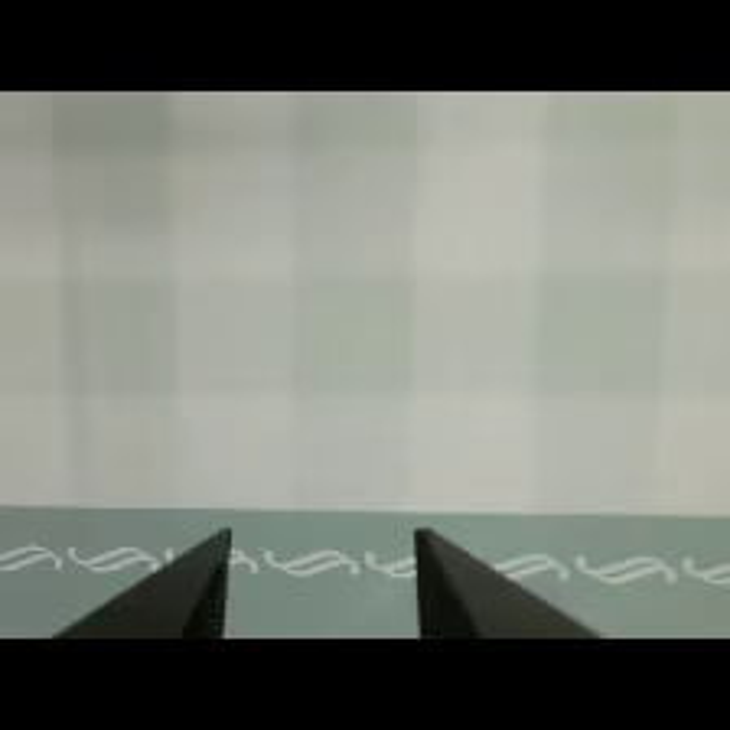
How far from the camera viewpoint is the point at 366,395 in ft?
0.857

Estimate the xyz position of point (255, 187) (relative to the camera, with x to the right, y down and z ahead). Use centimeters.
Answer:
(-2.1, -7.4, 25.4)

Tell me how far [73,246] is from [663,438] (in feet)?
0.702

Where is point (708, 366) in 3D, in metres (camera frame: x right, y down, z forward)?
(0.131, -0.013, 0.251)

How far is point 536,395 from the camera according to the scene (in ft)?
0.842

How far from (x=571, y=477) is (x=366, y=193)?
4.74 inches

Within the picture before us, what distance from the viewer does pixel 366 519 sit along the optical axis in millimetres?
267

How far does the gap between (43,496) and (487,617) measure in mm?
189

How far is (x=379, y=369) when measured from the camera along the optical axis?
0.260 meters

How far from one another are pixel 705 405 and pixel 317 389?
0.430ft

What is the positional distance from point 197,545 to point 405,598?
0.376 feet

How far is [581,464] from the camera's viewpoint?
25.9 cm

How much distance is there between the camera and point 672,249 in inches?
9.69

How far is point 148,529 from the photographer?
274 millimetres

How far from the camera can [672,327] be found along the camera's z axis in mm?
250

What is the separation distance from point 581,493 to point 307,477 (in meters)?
0.096

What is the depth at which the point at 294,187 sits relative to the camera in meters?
0.253

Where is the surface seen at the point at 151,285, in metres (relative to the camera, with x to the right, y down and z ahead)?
(-0.058, -0.042, 0.262)
